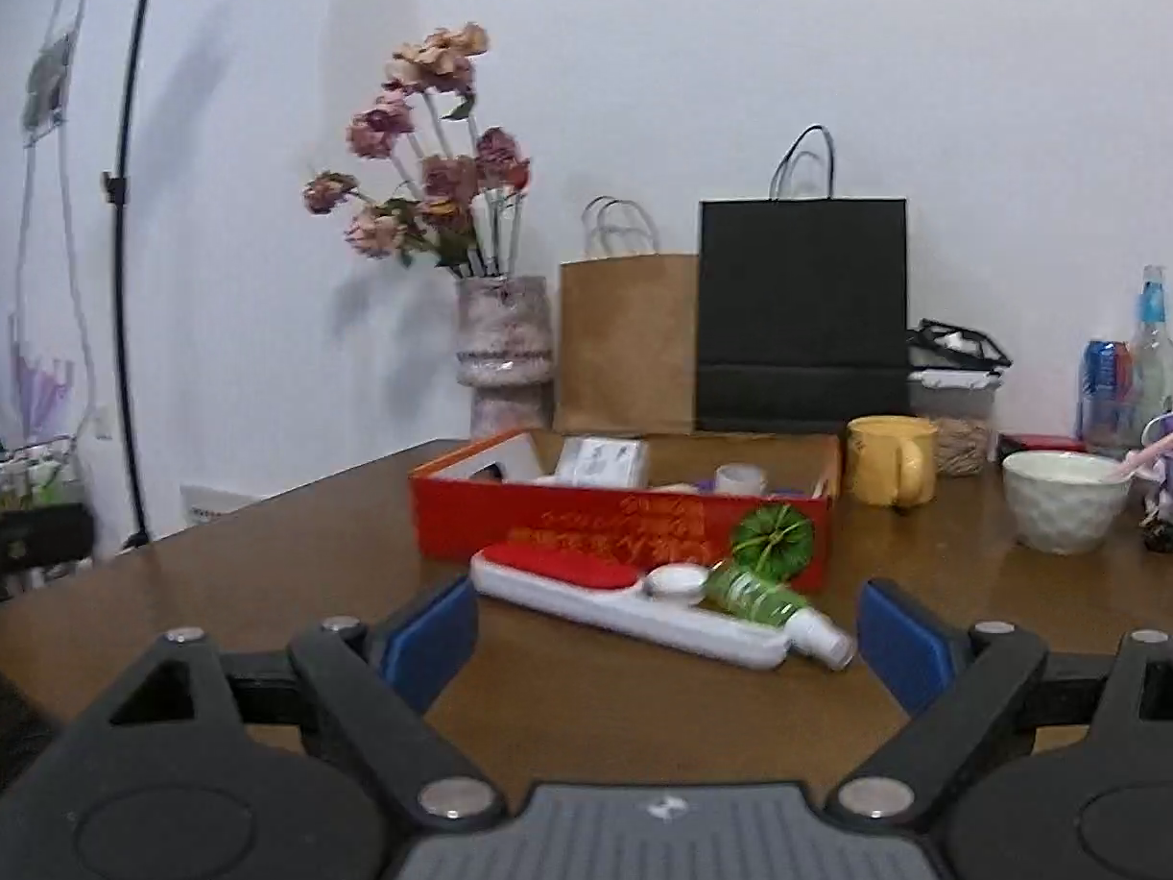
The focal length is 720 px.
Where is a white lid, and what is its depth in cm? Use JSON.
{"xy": [676, 579], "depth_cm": 48.4}
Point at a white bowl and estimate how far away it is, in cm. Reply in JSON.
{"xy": [1063, 501], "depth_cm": 51.9}
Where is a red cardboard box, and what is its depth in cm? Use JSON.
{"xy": [573, 520], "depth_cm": 52.2}
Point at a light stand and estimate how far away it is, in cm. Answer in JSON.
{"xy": [115, 189], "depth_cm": 82.3}
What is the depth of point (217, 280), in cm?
122.4
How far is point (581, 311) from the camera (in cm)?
97.4
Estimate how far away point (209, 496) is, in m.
1.316
